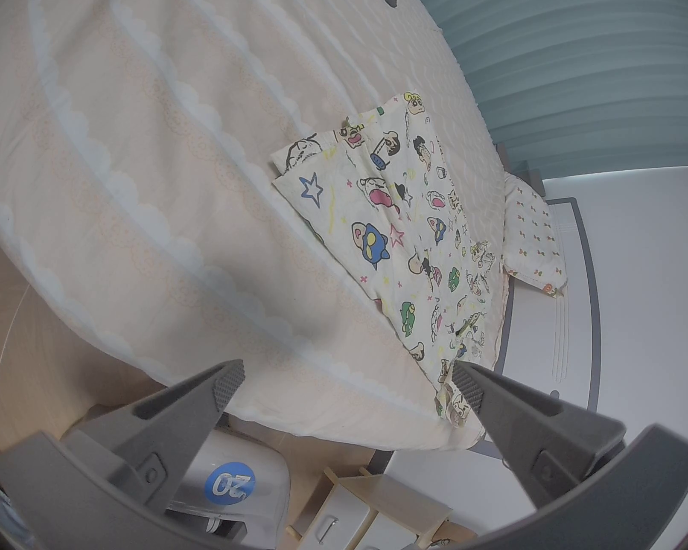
For this image, determine the depth of the point at 154,354.
around 11.0 cm
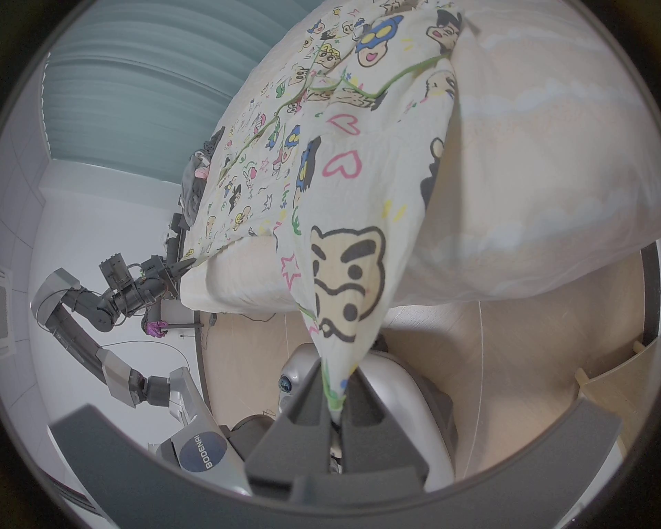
For this image, determine the depth of the point at 431,236.
around 9.8 cm
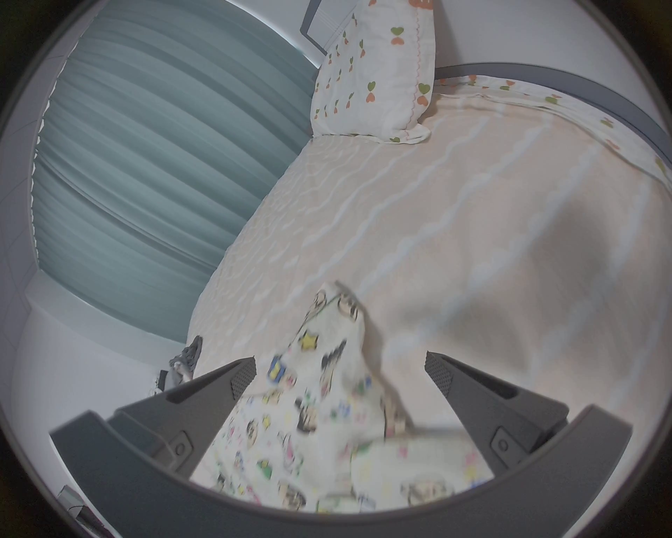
For this image, determine the depth of the point at 422,273.
around 15.8 cm
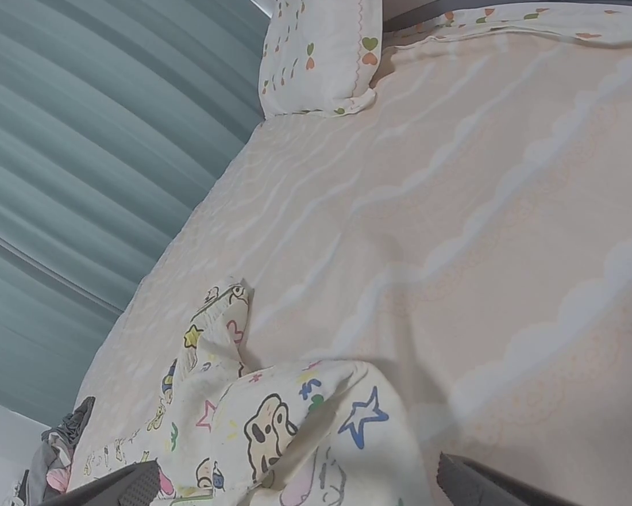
For this image, determine the depth of the point at 457,495.
around 6.5 cm
